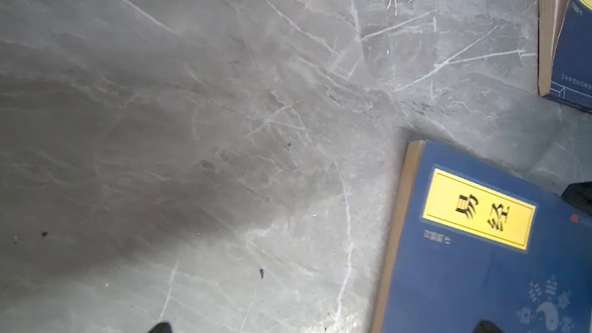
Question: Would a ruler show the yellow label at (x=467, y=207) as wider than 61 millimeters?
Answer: No

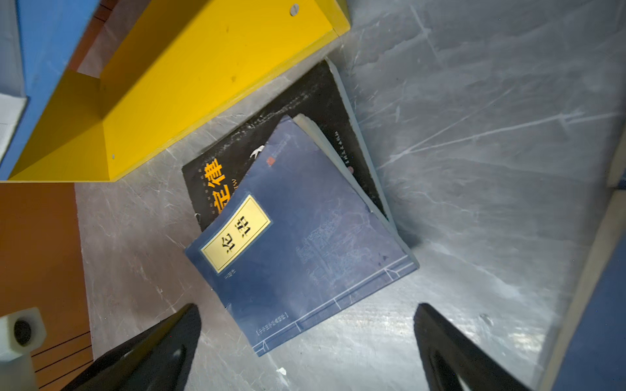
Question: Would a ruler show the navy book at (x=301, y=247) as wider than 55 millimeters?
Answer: Yes

